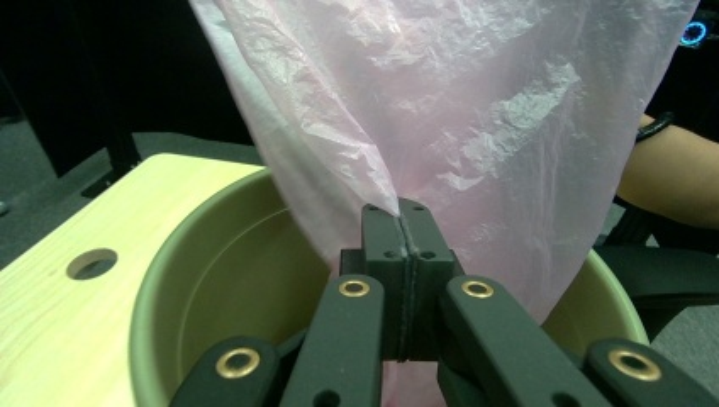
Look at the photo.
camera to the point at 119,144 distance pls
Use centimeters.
152.1 cm
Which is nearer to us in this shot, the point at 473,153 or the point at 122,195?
the point at 473,153
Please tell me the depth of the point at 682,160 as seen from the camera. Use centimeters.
36.3 cm
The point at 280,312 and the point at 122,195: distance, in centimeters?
40.0 cm
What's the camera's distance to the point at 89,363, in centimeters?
32.6 cm
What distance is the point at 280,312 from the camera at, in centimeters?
25.7 cm
